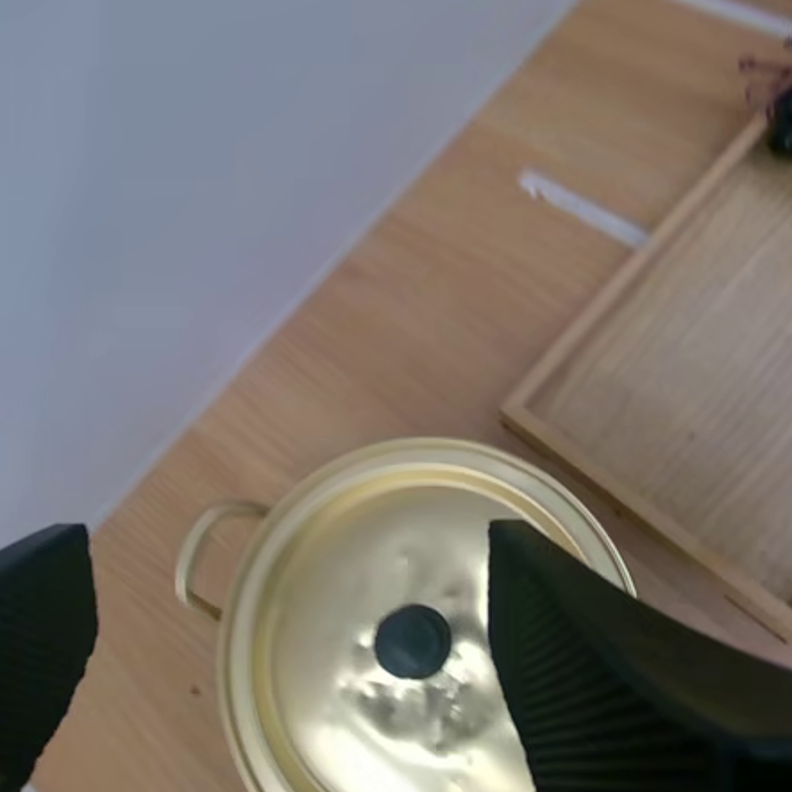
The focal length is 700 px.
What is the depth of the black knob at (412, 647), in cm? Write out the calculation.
True size ≈ 3.1 cm
Edge pixels: (412, 605), (412, 680)
Apparent size = 680 - 605 = 75 px
Depth = focal length · true size / apparent size = 700 · 3.1 / 75 = 28.9 cm
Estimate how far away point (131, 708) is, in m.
0.408
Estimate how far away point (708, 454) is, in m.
0.357
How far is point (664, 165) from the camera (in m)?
0.448
